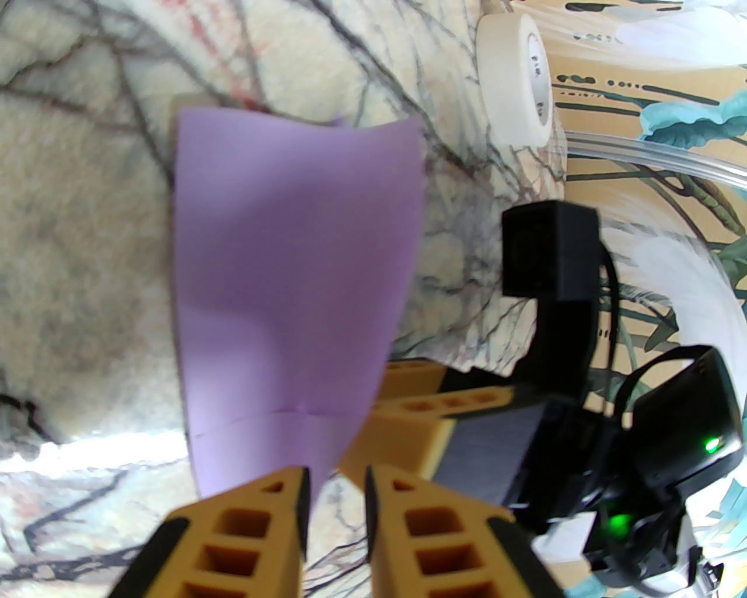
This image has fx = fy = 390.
Because of the tape roll at (x=517, y=78), which side of the frame is the safe lane, left or right? Answer: left
If a lamp at the camera lit two equally pale objects, which would get less light, the tape roll at (x=517, y=78) or the paper plane at (x=291, y=263)? Answer: the tape roll
Counting pixel rows from the top of the image, which of the paper plane at (x=291, y=263) or the tape roll at (x=517, y=78) has the higher row index? Answer: the paper plane
If the tape roll at (x=517, y=78) is struck on the side facing toward the paper plane at (x=291, y=263), which way does it get knocked from the camera's view, left or right? Answer: right
